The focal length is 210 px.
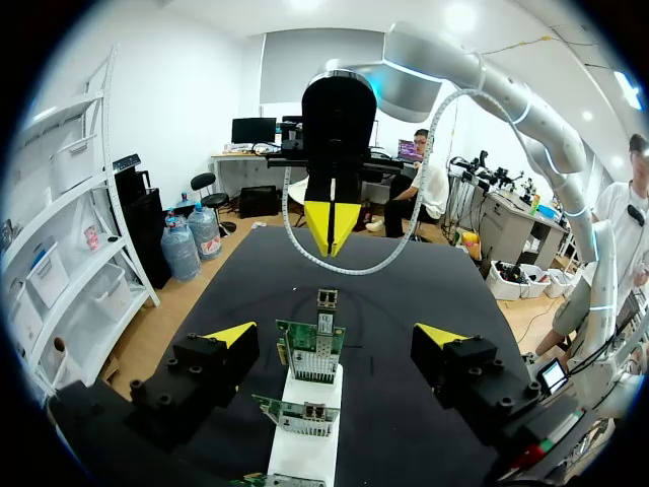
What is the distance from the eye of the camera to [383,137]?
2544 millimetres

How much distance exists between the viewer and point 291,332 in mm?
191

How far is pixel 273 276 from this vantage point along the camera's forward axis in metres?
0.45

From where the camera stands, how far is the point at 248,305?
1.231ft

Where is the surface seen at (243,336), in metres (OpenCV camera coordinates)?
(-0.042, 0.041, 0.086)

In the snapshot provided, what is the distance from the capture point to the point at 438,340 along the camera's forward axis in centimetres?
8.1

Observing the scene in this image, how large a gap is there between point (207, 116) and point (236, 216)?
52.92 inches

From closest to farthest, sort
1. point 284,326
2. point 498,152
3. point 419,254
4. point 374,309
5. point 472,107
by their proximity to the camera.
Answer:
point 284,326, point 374,309, point 419,254, point 472,107, point 498,152

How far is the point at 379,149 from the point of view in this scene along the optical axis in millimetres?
2539

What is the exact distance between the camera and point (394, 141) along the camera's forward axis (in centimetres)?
255.1

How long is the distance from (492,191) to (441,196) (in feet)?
1.93

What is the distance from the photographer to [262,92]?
2.39 m

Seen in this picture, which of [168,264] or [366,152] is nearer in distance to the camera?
[366,152]

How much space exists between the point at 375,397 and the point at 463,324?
0.24 meters

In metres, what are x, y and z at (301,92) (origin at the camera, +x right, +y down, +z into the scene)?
(-0.451, -2.134, 2.343)

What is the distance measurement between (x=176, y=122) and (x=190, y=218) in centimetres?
106.6

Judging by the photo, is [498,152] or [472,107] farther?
[498,152]
